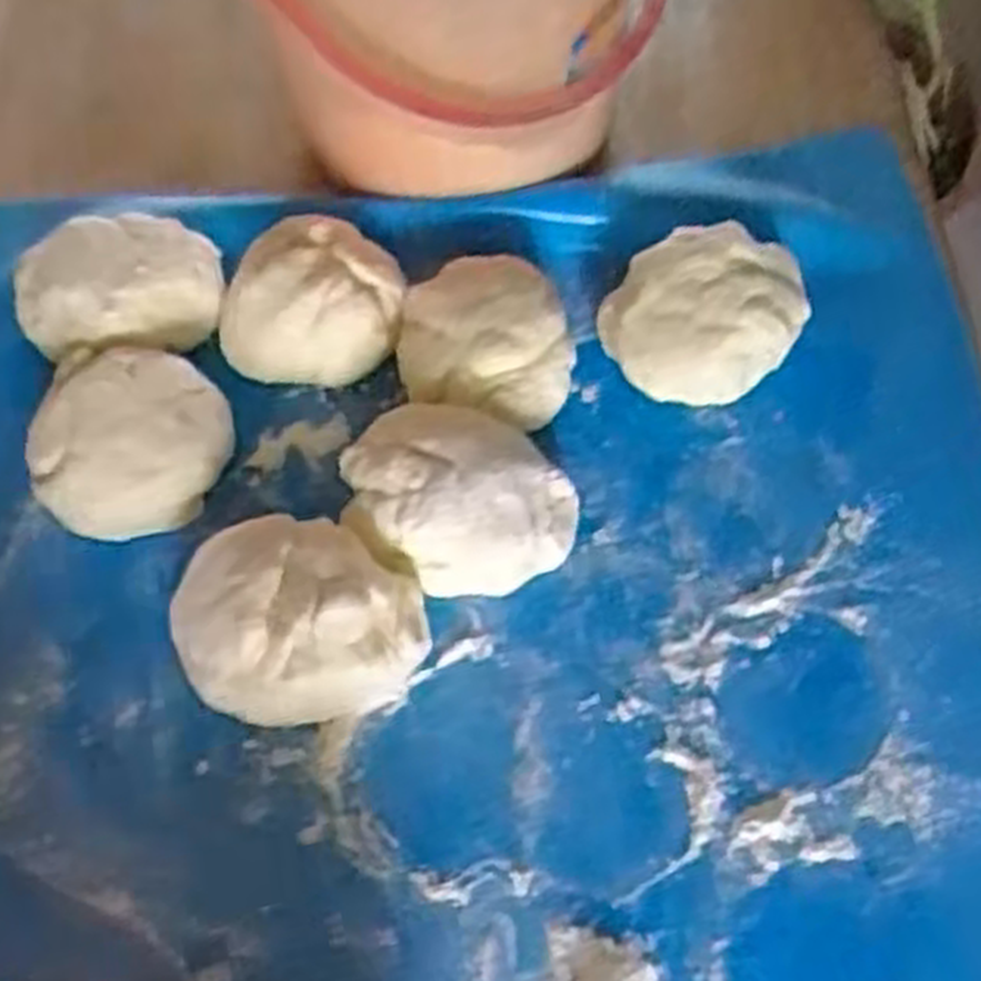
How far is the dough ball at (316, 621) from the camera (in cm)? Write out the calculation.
Endpoints: (169, 622), (429, 622)
Physical span ≈ 10.6 cm
Span in pixels = 429 - 169 = 260 px
Focal length ≈ 1160 px
Distance from the camera = focal length × physical span / span in pixels = 1160 × 10.6 / 260 = 47.3 cm
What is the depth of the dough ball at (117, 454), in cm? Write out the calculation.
Endpoints: (25, 445), (235, 445)
Physical span ≈ 9.3 cm
Span in pixels = 235 - 25 = 210 px
Distance from the camera = focal length × physical span / span in pixels = 1160 × 9.3 / 210 = 51.4 cm
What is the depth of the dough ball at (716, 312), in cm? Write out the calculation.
Endpoints: (596, 314), (810, 312)
Physical span ≈ 9.9 cm
Span in pixels = √((810 - 596)² + (314 - 312)²) = 214 px
Distance from the camera = focal length × physical span / span in pixels = 1160 × 9.9 / 214 = 53.7 cm
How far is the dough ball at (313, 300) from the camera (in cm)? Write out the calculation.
Endpoints: (222, 301), (403, 300)
Physical span ≈ 8.4 cm
Span in pixels = √((403 - 222)² + (301 - 300)²) = 181 px
Distance from the camera = focal length × physical span / span in pixels = 1160 × 8.4 / 181 = 53.8 cm
